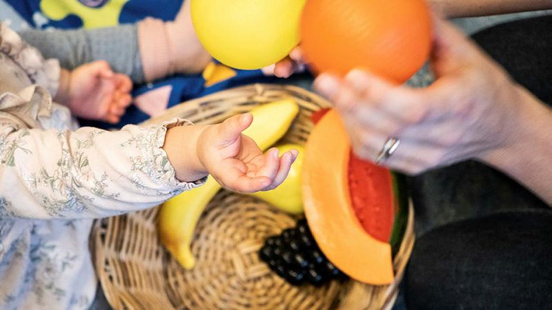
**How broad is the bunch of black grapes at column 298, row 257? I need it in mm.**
Looks like 50 millimeters.

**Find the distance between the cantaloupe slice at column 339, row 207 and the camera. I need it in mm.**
Its depth is about 713 millimeters.

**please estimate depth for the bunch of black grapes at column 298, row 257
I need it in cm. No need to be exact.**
Roughly 73 centimeters from the viewpoint.

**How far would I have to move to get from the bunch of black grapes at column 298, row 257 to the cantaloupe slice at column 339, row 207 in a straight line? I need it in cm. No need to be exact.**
Best guess: 6 centimeters.

